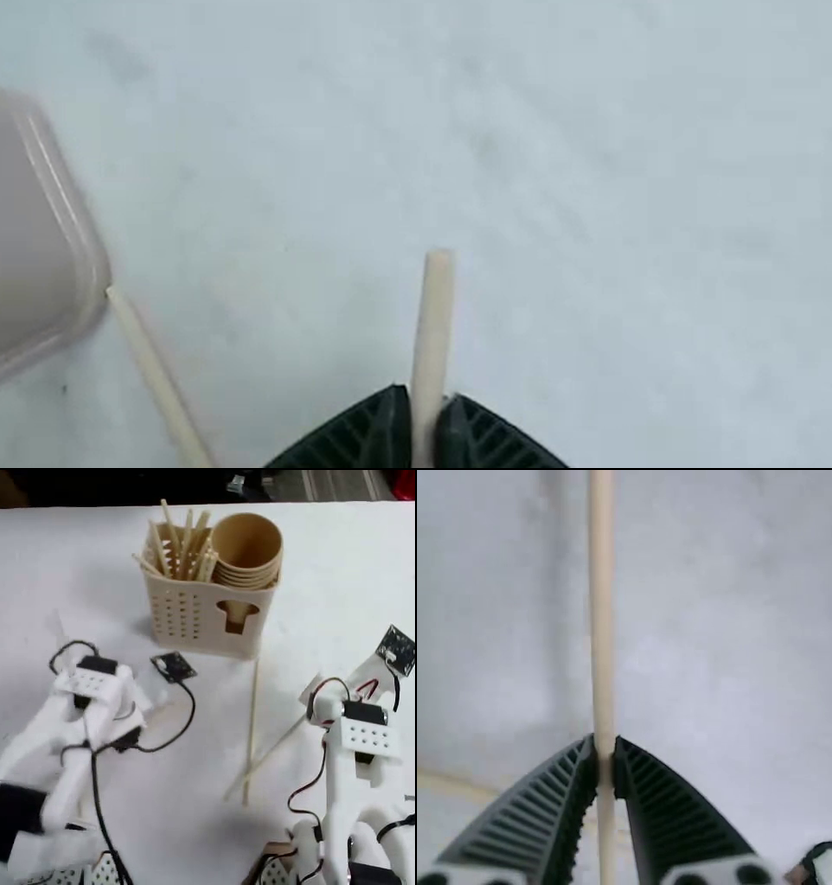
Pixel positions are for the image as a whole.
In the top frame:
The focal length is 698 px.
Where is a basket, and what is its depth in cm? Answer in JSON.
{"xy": [7, 250], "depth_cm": 16.5}
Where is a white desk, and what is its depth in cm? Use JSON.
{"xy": [698, 171], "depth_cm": 15.1}
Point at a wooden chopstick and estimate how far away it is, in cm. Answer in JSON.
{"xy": [434, 328], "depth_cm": 15.3}
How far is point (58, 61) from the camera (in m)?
0.191
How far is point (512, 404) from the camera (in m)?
0.160
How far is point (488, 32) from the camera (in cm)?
16.1
